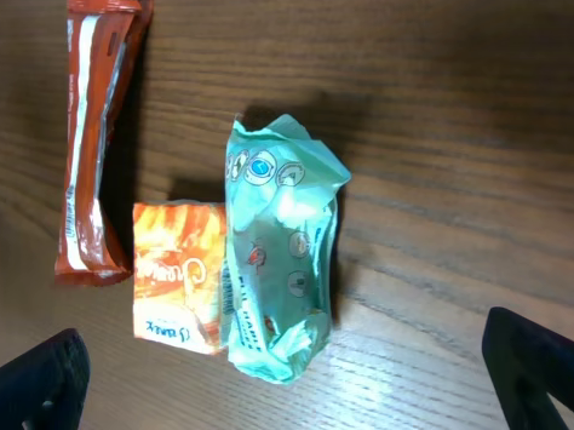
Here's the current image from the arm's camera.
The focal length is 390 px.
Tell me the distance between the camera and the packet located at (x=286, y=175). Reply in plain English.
The depth is 0.145 m.
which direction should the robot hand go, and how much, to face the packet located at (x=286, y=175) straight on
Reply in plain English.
0.004 m to the right and 0.023 m up in the gripper frame.
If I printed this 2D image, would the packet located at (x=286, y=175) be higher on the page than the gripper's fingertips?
Yes.
